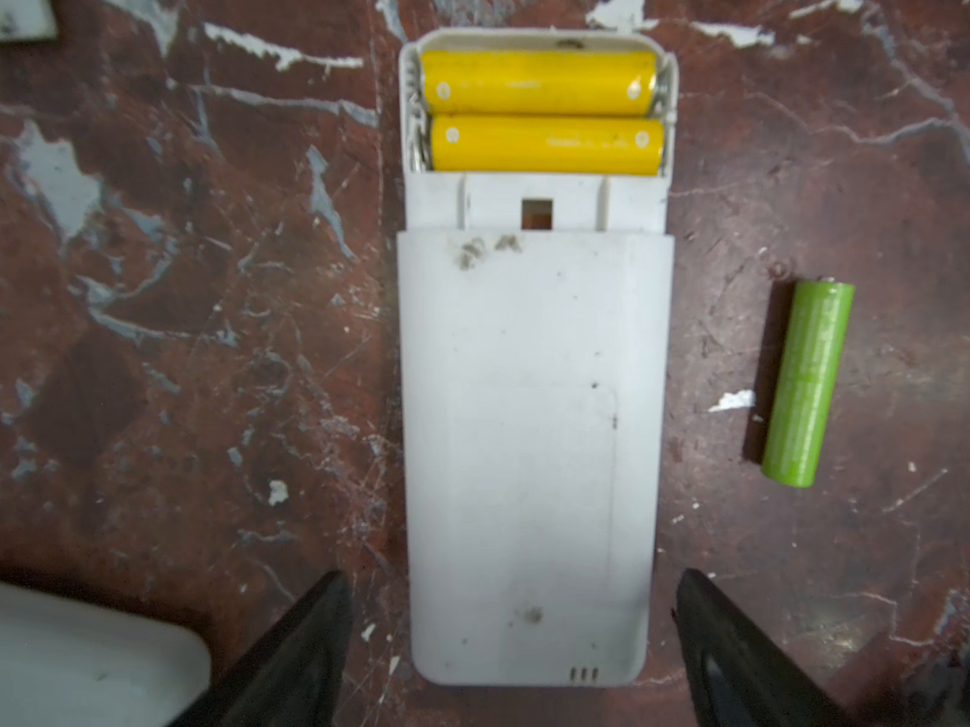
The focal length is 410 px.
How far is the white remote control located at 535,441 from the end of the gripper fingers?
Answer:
39 mm.
